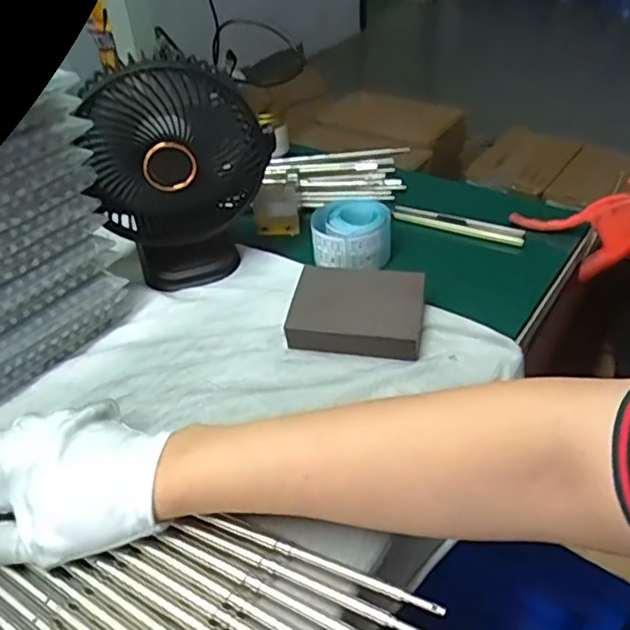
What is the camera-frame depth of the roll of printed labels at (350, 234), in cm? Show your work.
Edges: (311, 234), (391, 234)
Actual span across the line of sight ≈ 7.1 cm
Apparent span = 391 − 311 = 80 px
Focal length ≈ 620 px
Distance = focal length × actual span / apparent span = 620 × 7.1 / 80 = 55.0 cm
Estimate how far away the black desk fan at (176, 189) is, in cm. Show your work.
Edges: (174, 62), (174, 291)
Actual span across the line of sight ≈ 18.6 cm
Apparent span = 291 − 62 = 229 px
Distance = focal length × actual span / apparent span = 620 × 18.6 / 229 = 50.4 cm
